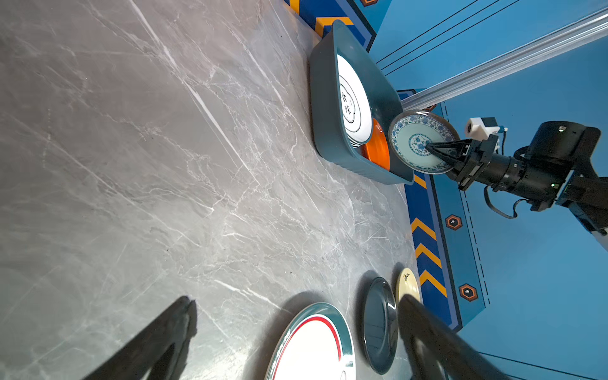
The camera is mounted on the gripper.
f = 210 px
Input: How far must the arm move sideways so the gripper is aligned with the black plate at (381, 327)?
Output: 6.8 in right
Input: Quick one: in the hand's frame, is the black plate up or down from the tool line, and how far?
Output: 13.5 in down
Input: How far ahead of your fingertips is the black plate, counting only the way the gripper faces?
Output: Around 7.9 in
